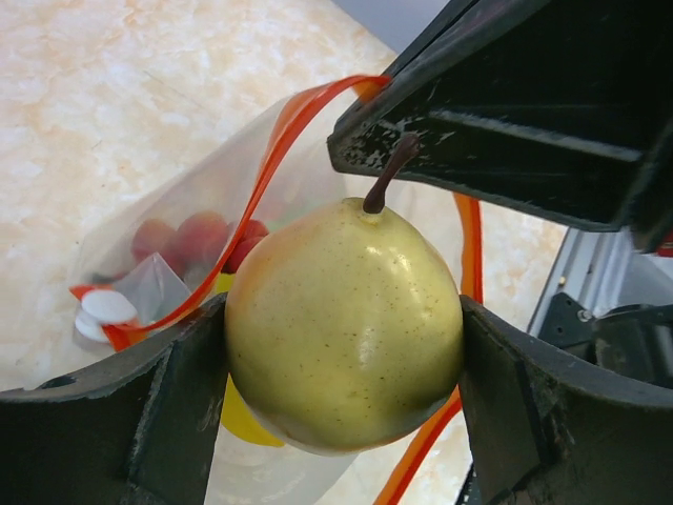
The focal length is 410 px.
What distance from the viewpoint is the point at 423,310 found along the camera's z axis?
0.353 feet

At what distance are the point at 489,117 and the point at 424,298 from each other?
0.048 m

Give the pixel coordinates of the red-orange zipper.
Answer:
(276, 158)

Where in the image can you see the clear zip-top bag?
(159, 242)

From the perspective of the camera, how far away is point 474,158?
109mm

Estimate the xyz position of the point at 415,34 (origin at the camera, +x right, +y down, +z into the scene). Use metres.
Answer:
(0.105, -0.310, 0.577)

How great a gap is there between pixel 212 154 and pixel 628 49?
0.360 m

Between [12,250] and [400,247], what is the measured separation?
0.322 m

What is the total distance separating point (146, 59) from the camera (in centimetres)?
40.7

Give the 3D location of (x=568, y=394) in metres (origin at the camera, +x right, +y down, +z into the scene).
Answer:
(0.041, 0.025, 0.073)

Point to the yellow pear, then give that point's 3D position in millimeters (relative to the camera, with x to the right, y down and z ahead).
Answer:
(346, 323), at (1, 18, 104)

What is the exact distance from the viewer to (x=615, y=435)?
6.1 centimetres

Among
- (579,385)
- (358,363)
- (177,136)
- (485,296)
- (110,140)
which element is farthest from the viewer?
(485,296)

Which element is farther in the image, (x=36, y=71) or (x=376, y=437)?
(x=36, y=71)

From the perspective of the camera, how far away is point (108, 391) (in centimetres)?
7.2

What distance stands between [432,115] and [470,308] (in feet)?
0.204

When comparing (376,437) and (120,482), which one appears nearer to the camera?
(120,482)

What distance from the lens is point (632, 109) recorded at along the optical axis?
88 millimetres

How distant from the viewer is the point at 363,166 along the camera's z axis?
0.399 feet

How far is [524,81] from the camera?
90 mm
